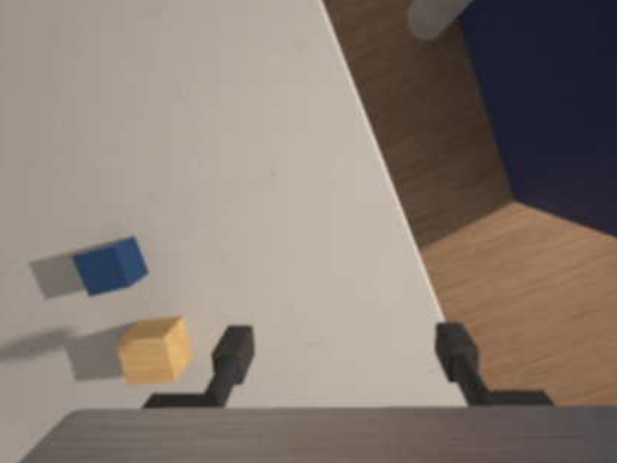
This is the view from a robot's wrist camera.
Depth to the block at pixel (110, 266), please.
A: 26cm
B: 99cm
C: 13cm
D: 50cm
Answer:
A
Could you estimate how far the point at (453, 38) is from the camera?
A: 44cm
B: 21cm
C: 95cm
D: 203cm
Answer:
C
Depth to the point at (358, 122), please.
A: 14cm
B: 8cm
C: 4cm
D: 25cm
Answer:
D
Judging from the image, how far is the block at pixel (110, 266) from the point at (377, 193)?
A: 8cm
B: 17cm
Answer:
B
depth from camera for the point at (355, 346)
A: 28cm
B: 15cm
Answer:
A
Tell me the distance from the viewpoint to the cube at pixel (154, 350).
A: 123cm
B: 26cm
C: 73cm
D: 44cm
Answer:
B
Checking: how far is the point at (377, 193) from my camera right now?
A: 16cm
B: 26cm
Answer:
B
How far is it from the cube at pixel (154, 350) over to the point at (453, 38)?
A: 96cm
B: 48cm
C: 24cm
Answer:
A
